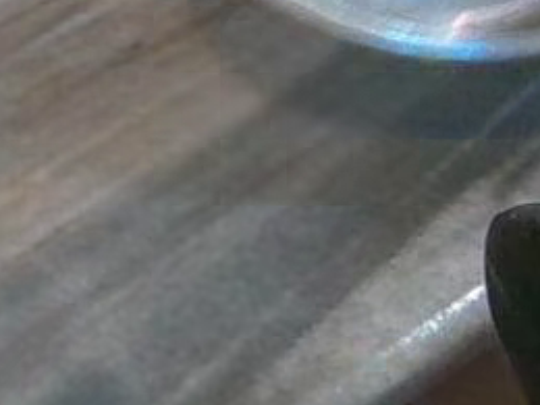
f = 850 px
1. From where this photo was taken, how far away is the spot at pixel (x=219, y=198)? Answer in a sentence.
It's 7.4 inches away.
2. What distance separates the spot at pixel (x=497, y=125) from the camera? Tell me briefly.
8.2 inches.
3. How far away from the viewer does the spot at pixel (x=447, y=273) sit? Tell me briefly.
Around 6.9 inches.
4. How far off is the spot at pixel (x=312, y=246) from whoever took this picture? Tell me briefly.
Roughly 7.1 inches.
